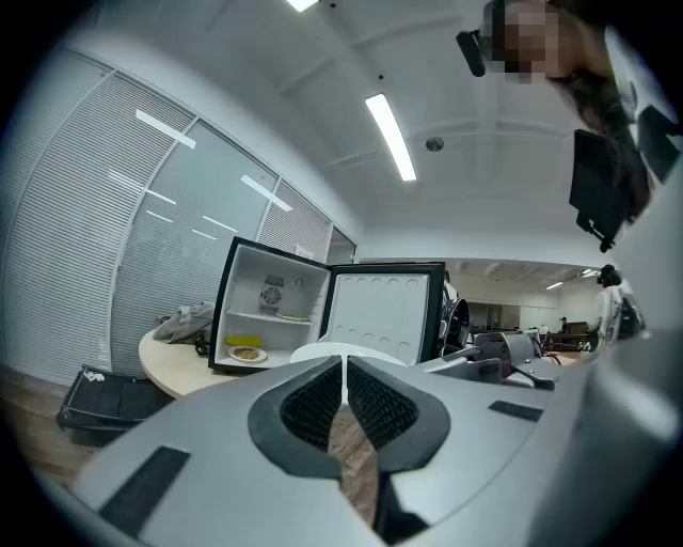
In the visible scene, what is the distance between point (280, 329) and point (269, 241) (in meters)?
1.233

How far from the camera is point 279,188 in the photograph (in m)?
1.696

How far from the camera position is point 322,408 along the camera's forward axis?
3.08 inches

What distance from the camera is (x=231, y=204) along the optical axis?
49.69 inches

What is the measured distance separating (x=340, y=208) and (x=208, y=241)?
212.3 cm

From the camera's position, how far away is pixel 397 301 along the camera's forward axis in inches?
17.56

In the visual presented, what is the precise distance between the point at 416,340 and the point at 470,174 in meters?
3.140

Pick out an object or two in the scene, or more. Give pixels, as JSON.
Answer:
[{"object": "plate", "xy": [319, 349]}]

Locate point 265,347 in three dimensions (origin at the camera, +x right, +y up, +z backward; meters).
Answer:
(-0.345, -0.328, -0.646)

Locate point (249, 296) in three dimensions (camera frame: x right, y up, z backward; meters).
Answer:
(-0.417, -0.098, -0.661)

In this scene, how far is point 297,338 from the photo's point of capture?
725 millimetres

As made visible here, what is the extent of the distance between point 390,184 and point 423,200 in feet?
2.324

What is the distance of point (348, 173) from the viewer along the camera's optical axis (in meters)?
2.748

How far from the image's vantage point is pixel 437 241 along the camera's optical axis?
2.464 metres

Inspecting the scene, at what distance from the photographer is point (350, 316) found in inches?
21.10

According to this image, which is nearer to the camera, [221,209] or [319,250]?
[221,209]

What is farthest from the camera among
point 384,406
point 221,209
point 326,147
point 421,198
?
point 421,198

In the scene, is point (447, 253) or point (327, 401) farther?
point (447, 253)
